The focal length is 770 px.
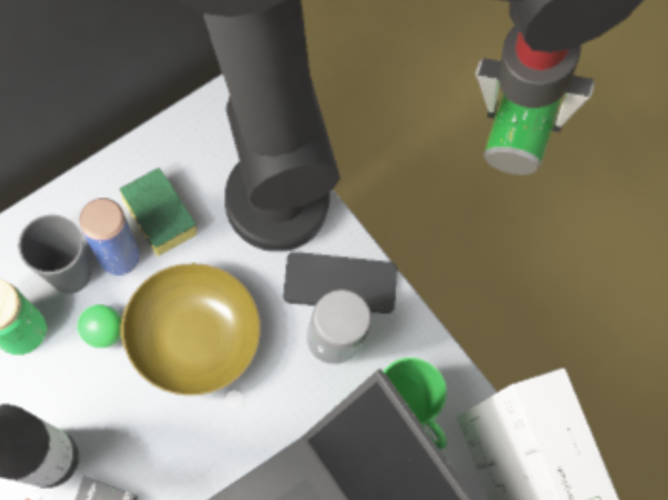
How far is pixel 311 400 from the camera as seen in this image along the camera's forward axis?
0.976 metres

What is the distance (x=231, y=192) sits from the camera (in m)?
1.030

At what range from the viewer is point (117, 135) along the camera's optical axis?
1.120 meters

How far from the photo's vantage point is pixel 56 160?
1.063m

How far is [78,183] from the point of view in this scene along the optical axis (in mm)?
1048

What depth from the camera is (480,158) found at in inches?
86.25

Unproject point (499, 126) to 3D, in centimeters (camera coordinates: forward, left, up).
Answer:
(103.4, -20.9, 15.3)

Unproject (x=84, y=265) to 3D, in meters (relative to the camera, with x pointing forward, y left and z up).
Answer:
(0.941, 0.310, -0.019)

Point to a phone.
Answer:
[339,274]

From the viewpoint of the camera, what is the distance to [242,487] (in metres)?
0.914

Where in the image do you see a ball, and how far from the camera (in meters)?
[99, 326], 0.924 meters

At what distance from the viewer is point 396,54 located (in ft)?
7.481

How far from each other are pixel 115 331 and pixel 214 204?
0.756 feet

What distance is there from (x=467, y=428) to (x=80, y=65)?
650 millimetres
